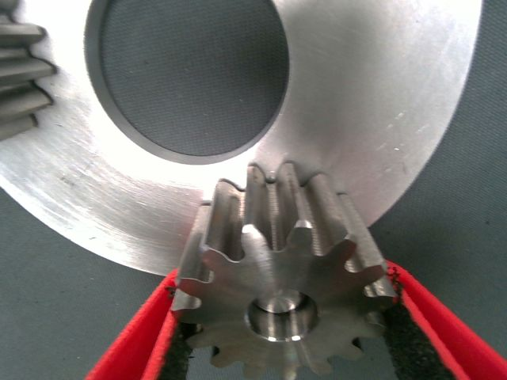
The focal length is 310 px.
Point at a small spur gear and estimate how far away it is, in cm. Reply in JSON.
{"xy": [282, 283], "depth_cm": 6.7}
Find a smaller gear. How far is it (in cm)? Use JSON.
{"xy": [21, 98], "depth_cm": 6.9}
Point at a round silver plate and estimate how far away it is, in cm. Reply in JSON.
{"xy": [379, 67], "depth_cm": 7.4}
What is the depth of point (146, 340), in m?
0.065
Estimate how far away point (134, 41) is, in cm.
7.8
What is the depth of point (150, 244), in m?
0.097
